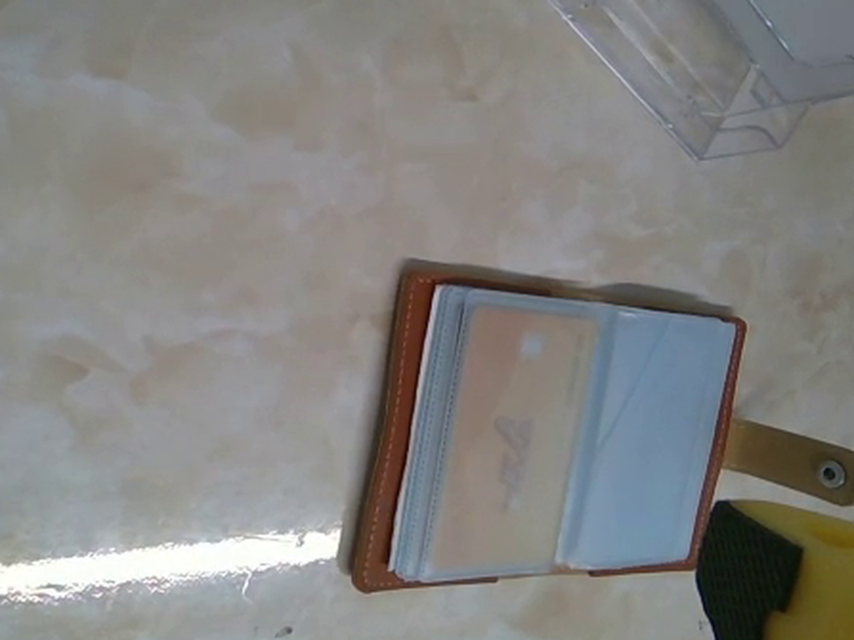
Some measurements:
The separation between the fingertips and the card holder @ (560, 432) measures 18 cm.
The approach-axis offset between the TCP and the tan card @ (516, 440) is 13 cm.
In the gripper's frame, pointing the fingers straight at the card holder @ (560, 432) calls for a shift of 8 cm to the right and 10 cm down.
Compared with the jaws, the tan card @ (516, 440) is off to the right.
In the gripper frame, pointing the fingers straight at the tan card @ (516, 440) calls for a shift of 6 cm to the right and 9 cm down.
